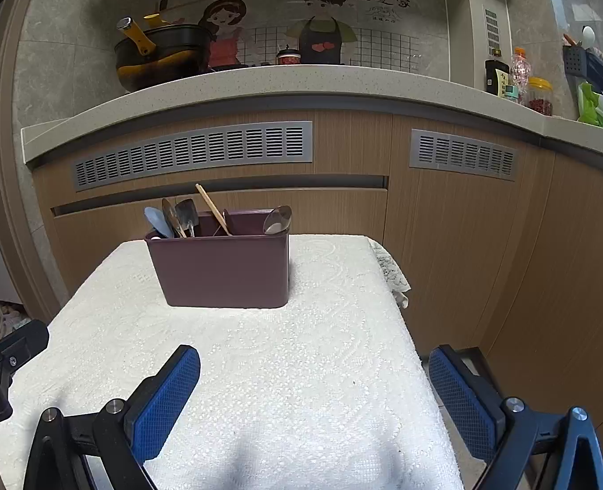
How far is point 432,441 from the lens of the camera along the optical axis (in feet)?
0.56

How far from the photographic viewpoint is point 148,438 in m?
0.06

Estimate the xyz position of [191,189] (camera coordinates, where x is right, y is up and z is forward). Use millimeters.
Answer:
(-233, 120, 538)

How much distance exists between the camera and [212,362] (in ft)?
0.87

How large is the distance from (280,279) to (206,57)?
2.470 ft

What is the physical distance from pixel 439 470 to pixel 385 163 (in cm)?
50.0

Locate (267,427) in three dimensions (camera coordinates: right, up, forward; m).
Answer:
(-0.032, -0.157, 0.198)

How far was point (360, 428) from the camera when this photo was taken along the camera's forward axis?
19.4 cm

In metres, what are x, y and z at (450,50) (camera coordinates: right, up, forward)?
(0.598, 0.830, 0.797)

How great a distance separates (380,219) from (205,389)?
458 millimetres

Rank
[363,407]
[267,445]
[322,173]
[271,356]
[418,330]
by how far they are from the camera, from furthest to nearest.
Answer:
1. [418,330]
2. [322,173]
3. [271,356]
4. [363,407]
5. [267,445]

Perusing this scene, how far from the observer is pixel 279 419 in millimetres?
206

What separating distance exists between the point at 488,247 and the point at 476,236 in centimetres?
5.8

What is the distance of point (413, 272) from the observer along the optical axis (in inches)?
23.94

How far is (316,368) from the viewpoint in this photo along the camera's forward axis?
0.853ft

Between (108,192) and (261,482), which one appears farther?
(108,192)

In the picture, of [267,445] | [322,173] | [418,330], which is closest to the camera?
[267,445]

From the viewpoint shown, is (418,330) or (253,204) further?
(418,330)

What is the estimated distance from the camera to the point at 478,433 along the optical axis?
55mm

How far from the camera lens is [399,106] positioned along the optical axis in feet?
1.49

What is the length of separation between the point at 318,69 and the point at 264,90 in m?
0.10

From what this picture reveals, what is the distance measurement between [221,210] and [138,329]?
306 mm

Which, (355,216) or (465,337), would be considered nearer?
(355,216)
